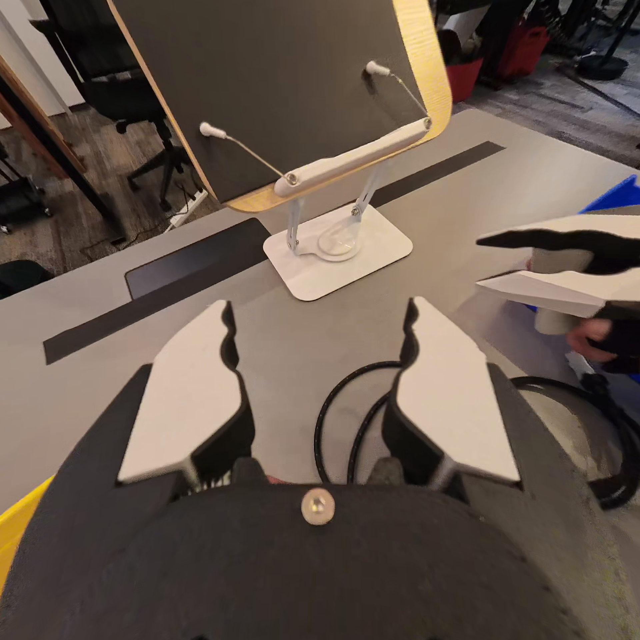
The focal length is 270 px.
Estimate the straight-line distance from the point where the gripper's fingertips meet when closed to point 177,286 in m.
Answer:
0.39

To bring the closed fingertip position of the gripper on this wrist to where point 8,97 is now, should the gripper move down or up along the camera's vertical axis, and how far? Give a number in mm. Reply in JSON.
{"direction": "up", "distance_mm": 946}

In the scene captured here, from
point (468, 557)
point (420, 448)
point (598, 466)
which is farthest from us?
point (598, 466)

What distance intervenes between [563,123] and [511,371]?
9.272 ft

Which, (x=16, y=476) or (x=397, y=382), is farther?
(x=16, y=476)

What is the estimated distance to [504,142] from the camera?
24.70 inches

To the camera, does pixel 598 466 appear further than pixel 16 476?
No

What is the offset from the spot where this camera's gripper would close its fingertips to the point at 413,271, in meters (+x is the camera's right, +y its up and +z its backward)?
(0.149, 0.068, -0.289)

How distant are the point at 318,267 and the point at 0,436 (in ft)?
1.52

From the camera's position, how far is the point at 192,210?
1.63 m

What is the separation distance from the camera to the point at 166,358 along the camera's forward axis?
0.288ft

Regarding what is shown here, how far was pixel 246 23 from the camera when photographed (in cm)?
25.9

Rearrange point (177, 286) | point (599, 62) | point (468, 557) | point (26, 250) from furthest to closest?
point (599, 62), point (26, 250), point (177, 286), point (468, 557)

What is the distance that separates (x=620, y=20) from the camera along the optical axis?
9.711ft

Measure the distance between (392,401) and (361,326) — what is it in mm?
311

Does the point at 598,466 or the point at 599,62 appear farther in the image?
the point at 599,62

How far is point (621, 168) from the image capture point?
1.790 feet

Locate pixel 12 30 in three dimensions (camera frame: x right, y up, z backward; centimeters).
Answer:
(-250.4, 236.0, -218.9)

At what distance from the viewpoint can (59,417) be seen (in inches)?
13.22

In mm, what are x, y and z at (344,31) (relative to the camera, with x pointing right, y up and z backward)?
(27, 315, -293)

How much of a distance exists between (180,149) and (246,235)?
1.71m

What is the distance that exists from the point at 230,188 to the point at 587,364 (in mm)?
438

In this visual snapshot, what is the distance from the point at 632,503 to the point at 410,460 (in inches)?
14.27

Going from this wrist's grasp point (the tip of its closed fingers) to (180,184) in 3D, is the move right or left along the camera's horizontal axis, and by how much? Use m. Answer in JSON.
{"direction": "left", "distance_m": 0.961}

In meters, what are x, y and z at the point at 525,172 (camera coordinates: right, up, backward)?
(0.427, 0.307, -0.559)

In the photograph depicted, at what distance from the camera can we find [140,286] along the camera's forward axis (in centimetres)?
44.7

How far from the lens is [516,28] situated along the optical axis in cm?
234.9
